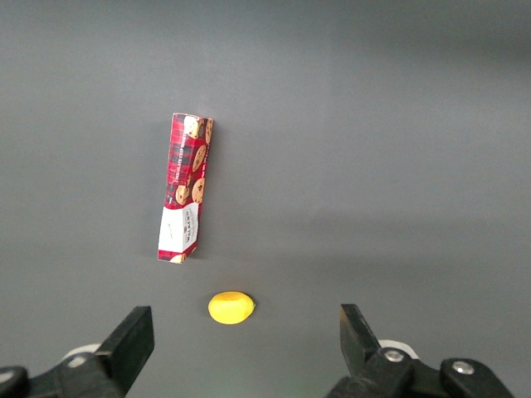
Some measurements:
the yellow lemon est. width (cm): 5.5
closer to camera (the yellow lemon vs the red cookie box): red cookie box
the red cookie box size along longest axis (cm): 22.7
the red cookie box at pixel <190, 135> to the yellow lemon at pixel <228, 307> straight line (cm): 30.3
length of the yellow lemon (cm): 8.2
